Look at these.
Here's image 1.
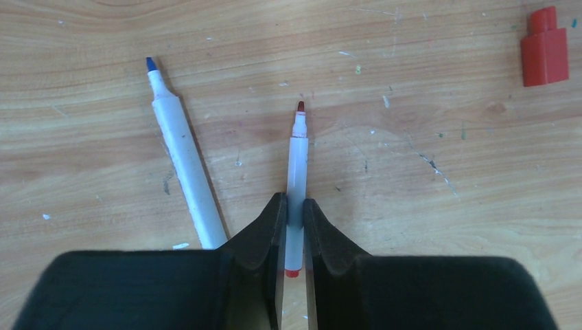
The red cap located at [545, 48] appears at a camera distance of 13.3 cm.
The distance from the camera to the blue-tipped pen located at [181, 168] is 14.0 cm.
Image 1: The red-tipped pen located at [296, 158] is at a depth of 14.2 cm.
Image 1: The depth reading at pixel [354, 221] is 15.5 cm.
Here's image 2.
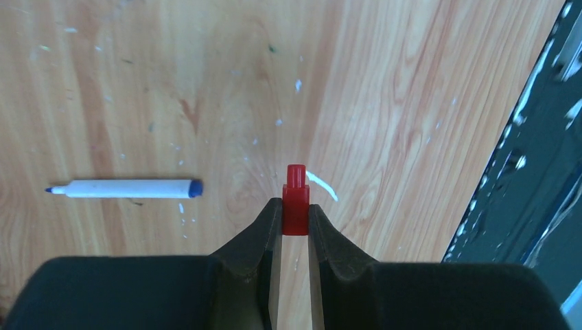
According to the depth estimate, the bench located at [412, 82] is 17.9 cm from the camera.
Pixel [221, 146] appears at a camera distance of 19.9 cm.
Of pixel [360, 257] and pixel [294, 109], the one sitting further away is pixel [294, 109].
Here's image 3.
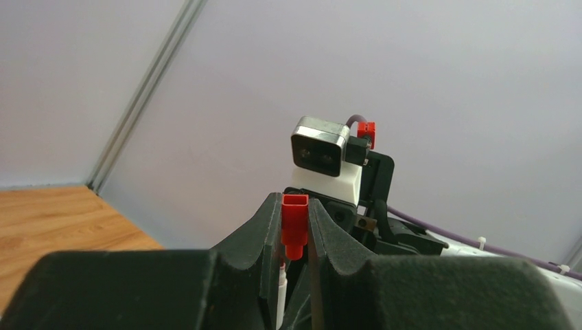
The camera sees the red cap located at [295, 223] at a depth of 13.1 cm.
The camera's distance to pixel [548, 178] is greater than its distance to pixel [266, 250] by 52.3 cm.
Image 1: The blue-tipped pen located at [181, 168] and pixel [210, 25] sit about 6.9 cm from each other.
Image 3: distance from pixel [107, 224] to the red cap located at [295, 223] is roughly 66.7 cm
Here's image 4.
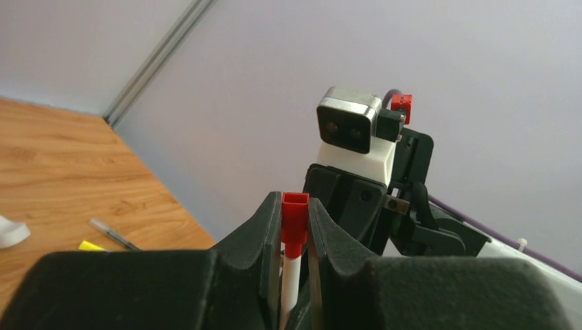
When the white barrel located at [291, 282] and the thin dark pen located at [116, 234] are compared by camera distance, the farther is the thin dark pen.
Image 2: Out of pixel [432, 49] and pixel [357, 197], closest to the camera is pixel [432, 49].
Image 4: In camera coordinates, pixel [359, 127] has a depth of 21.1 cm.
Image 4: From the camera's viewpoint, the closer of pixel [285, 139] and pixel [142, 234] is pixel [142, 234].
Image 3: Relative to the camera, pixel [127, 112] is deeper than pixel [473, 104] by 12.7 cm.
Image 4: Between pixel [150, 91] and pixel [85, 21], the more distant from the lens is pixel [150, 91].
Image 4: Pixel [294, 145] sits 69.1 cm from the camera.
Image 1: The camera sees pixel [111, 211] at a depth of 15.2 cm.
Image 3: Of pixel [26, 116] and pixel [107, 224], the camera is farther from pixel [107, 224].
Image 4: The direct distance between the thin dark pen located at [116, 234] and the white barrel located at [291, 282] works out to 40.1 cm.
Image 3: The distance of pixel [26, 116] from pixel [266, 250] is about 69.5 cm.
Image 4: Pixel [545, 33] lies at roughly 58.2 cm from the camera.
